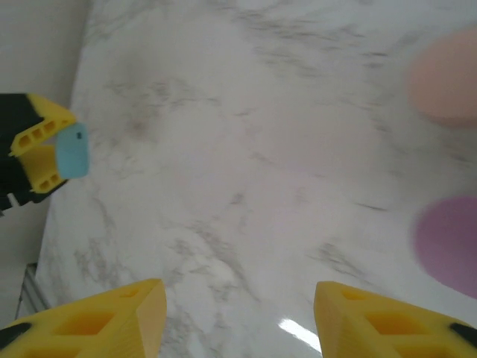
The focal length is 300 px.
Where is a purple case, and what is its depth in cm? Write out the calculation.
Pixel: (451, 242)
Edges: (445, 200), (445, 285)
Size in the image = 285 - 200 = 85 px
Physical size: about 3.6 cm
Distance = focal length * physical size / size in the image = 300 * 3.6 / 85 = 12.7 cm
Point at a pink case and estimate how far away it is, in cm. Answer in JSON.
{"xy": [446, 78], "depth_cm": 13.0}
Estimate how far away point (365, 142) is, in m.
0.17
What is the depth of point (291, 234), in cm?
20.2
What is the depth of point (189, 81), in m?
0.30
